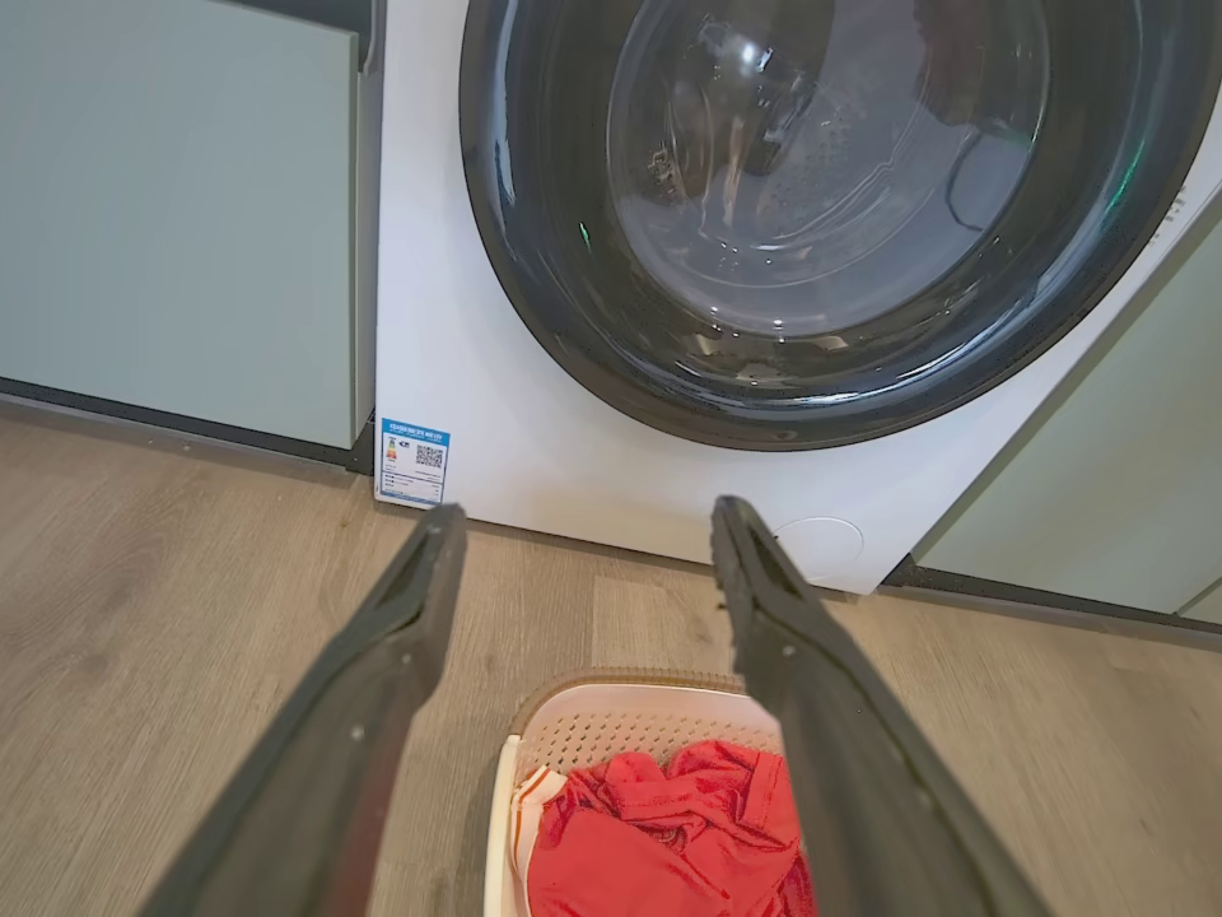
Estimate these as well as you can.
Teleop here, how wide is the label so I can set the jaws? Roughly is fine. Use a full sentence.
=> The breadth of the label is about 7 centimeters.
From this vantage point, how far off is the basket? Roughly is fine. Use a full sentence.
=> In this image, the depth of the basket is roughly 48 centimeters.
